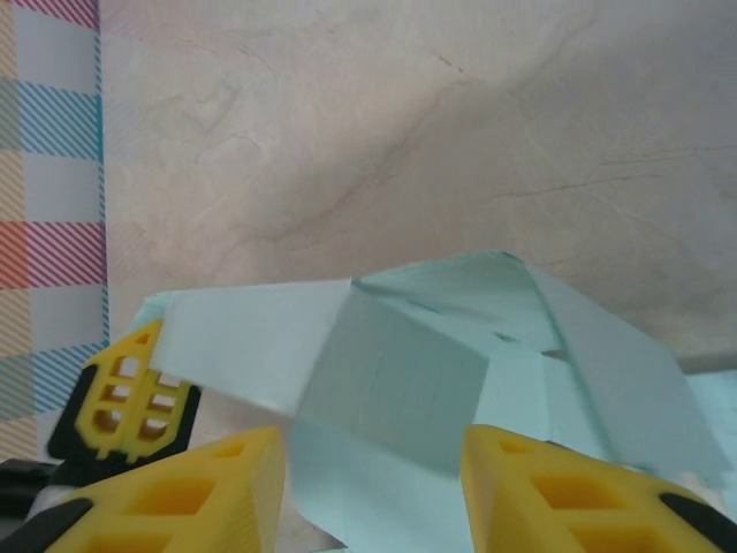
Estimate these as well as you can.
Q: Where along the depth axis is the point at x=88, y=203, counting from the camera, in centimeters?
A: 62.7 cm, roughly.
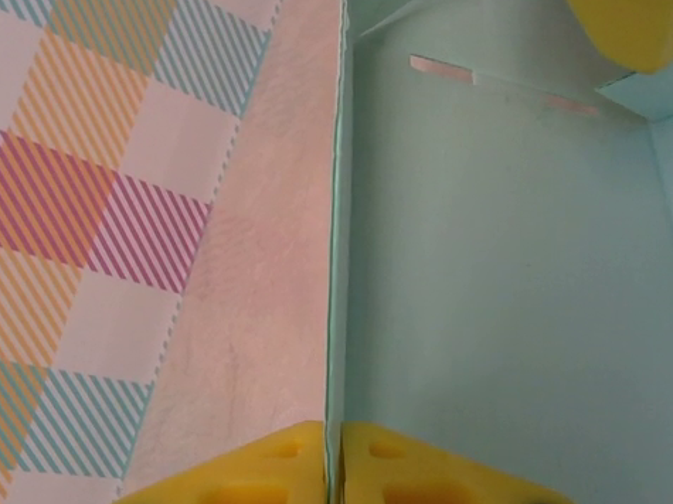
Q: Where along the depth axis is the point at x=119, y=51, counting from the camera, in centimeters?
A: 46.5 cm, roughly.
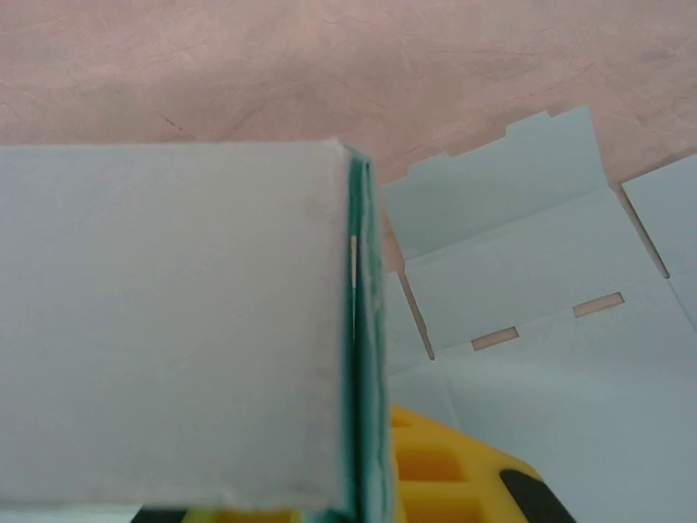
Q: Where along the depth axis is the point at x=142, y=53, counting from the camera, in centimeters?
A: 30.9 cm, roughly.
